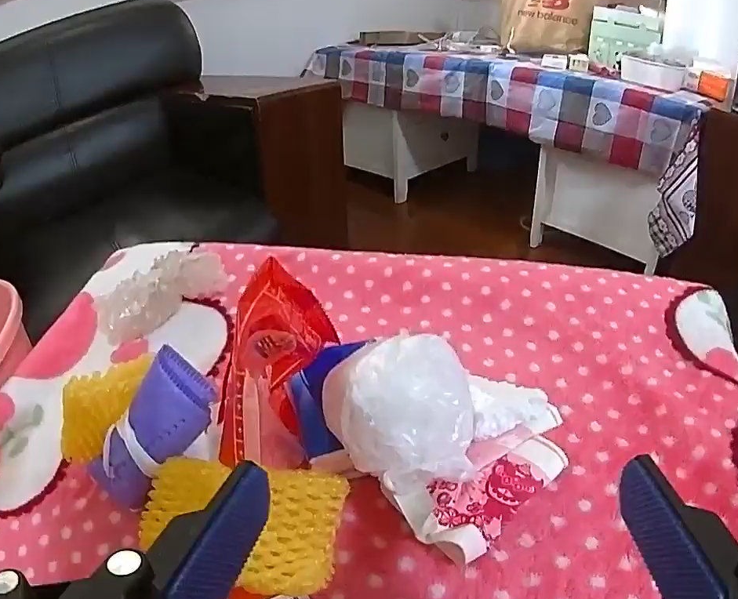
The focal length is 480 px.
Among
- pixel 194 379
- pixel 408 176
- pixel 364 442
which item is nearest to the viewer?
pixel 364 442

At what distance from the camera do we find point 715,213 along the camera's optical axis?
2.711 feet

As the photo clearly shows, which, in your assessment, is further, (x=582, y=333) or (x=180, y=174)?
(x=180, y=174)

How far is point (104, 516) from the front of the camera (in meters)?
0.212

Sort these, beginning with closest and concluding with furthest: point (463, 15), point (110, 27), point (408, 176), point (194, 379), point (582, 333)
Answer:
point (194, 379), point (582, 333), point (110, 27), point (408, 176), point (463, 15)

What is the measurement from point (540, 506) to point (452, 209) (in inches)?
58.42

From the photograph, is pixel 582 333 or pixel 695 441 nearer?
pixel 695 441

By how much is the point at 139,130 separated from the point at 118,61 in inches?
8.02

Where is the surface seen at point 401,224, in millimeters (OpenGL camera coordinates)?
(100, 240, -1536)

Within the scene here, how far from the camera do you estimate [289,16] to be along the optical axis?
4.837 ft

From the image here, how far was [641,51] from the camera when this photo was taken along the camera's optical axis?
3.527ft

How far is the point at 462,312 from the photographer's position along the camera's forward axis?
32.1cm

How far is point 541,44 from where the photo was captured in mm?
1339

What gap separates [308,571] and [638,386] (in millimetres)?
211

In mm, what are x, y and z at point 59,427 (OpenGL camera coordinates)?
(-207, -78, -262)

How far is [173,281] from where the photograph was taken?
1.077 feet

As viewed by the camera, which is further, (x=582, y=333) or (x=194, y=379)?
(x=582, y=333)

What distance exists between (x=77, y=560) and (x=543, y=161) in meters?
1.298

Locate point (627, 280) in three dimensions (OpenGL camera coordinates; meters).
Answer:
(0.190, 0.016, -0.322)

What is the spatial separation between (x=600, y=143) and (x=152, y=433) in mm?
1144

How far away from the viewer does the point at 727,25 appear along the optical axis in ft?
3.383

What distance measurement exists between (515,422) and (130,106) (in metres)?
1.188

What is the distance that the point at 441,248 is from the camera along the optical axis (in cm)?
139.9
